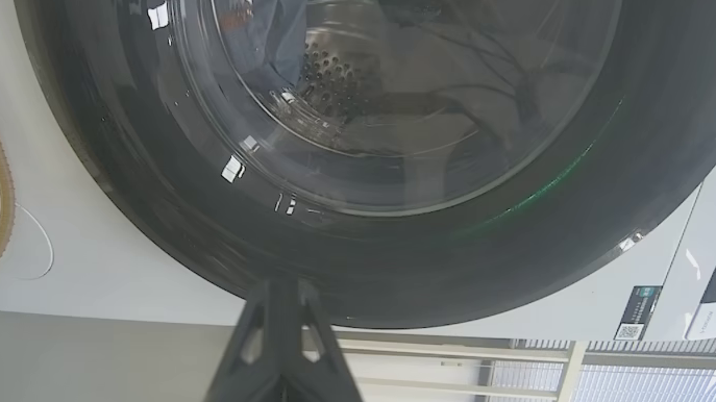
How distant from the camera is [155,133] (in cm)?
35.9

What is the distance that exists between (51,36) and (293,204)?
8.27 inches

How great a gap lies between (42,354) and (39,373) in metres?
0.024

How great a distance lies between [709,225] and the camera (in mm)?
388

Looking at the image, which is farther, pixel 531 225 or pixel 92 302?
pixel 92 302

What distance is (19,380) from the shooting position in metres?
0.581

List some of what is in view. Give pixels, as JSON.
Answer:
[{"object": "drum", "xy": [328, 63]}]

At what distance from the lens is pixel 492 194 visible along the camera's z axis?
0.397 m

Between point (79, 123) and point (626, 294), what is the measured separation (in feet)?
1.447

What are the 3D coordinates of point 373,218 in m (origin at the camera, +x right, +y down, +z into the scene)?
(0.012, 0.014, 0.406)

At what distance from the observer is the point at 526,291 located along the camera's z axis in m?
0.384

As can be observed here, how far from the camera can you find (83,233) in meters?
0.453

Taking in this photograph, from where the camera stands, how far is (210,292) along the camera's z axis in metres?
0.481

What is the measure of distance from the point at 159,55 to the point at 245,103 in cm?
8.0

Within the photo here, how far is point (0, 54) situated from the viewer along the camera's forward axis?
0.365 metres

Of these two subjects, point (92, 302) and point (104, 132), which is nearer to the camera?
point (104, 132)

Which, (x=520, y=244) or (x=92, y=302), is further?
(x=92, y=302)

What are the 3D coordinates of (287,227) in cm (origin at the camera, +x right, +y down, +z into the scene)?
(-5.6, 2.2, 40.3)
